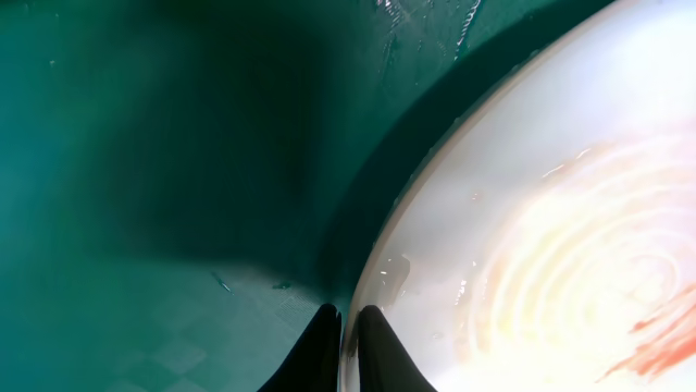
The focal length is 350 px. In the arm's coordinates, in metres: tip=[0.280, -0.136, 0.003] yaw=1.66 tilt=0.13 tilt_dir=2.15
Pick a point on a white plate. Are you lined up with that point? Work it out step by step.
White plate: at (533, 255)
Spot straight below the gripper: (343, 307)
Offset right in the image ≈ 0.053 m
Offset up in the image ≈ 0.014 m
Image right, in the arm's axes = (cos(yaw), sin(yaw)) = (cos(1.66), sin(1.66)) = (-0.089, 0.996)
Image up, in the arm's axes = (-sin(yaw), cos(yaw)) = (-0.996, -0.089)
Move = offset right × image right + offset up × image up = 0.053 × (-0.089, 0.996) + 0.014 × (-0.996, -0.089) = (-0.019, 0.052) m
Target = tip + move = (0.280, -0.136) + (-0.019, 0.052) = (0.261, -0.084) m
Distance to move = √((-0.019)² + 0.052²) = 0.055 m
Lined up (within 0.02 m)? 0.055 ≥ 0.02, so no
